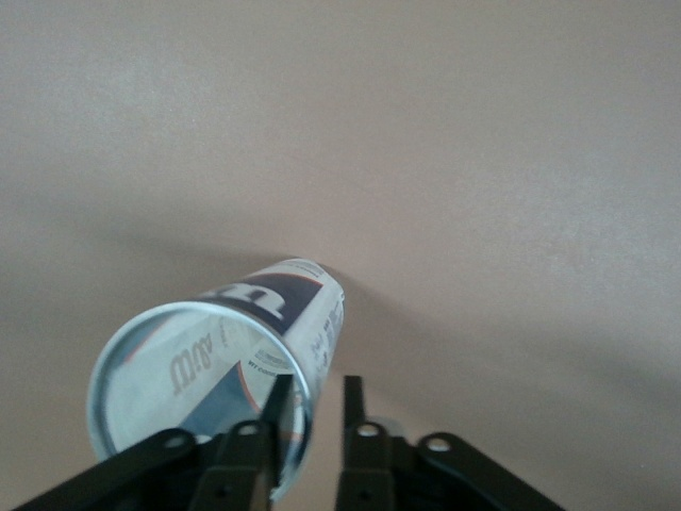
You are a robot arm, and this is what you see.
> How far to go forward till I'm level with the can near (195, 364)? In mm, please.
37 mm
> Operator check: the can near (195, 364) left or right of TCP?
left
